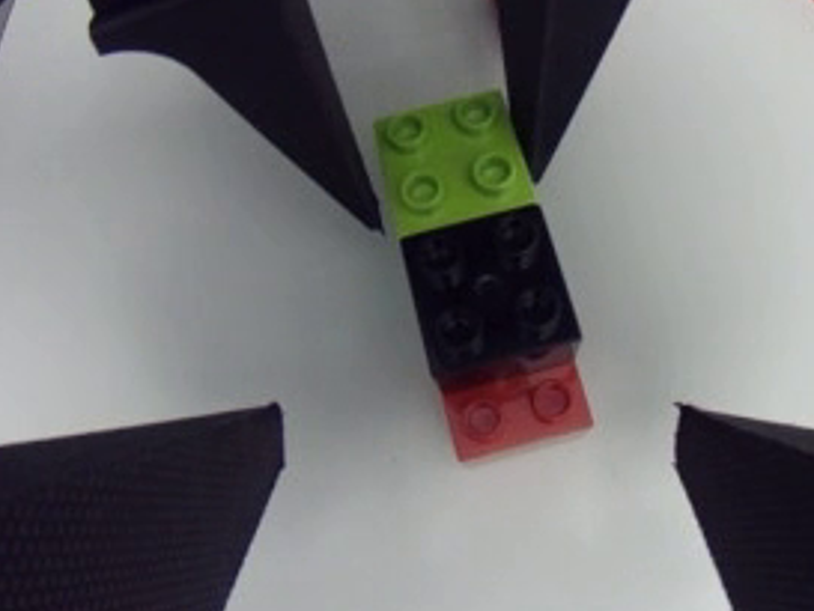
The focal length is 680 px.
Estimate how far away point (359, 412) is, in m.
0.170
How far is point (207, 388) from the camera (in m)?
0.173
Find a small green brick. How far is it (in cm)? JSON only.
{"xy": [445, 144], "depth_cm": 15.1}
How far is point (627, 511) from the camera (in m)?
0.158
